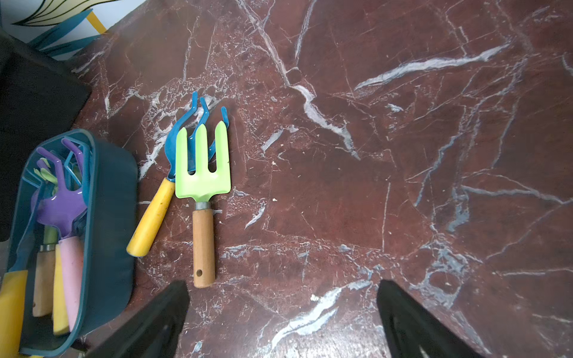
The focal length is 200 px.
<question>Pushing the spare rake seen at column 155, row 214 rightward: does that bring it nearer the image centre?</question>
<answer>Yes</answer>
<question>Which side of the green fork seen at column 203, row 173 is its far side from the gripper, right or left, as the camera sees it?</question>
<answer>Left</answer>
